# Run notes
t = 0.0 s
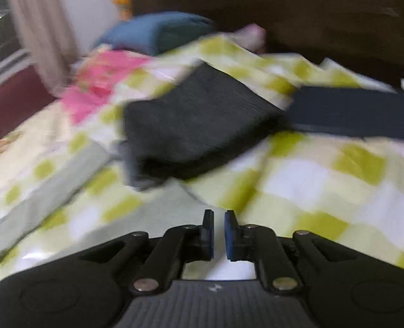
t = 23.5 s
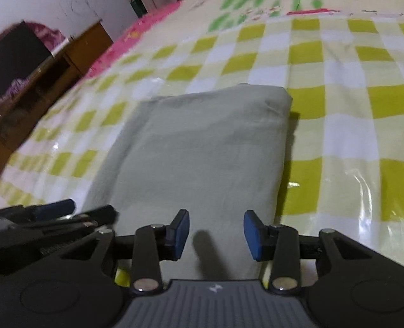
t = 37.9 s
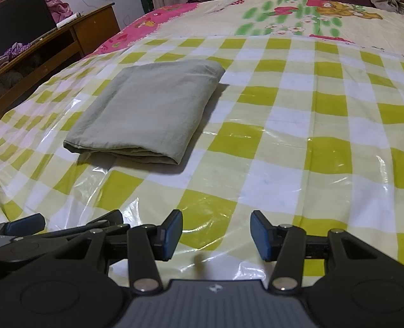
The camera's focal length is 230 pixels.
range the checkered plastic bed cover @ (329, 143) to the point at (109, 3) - 2.288 meters
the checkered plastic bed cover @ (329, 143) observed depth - 0.246 meters
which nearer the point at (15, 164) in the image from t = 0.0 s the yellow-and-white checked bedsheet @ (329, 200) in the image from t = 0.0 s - The yellow-and-white checked bedsheet @ (329, 200) in the image from t = 0.0 s
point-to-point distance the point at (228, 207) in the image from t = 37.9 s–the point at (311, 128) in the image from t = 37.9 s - 0.151 meters
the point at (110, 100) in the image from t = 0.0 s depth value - 0.573 meters
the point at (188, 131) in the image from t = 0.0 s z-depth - 0.321 meters
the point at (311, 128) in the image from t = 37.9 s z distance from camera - 0.272 meters
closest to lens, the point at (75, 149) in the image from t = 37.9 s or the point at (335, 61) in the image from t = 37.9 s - The point at (75, 149) in the image from t = 37.9 s
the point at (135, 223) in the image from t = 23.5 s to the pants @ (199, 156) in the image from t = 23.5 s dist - 0.086 meters
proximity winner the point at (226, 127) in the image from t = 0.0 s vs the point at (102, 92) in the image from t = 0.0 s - The point at (226, 127) in the image from t = 0.0 s
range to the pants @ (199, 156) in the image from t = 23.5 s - 0.219 meters
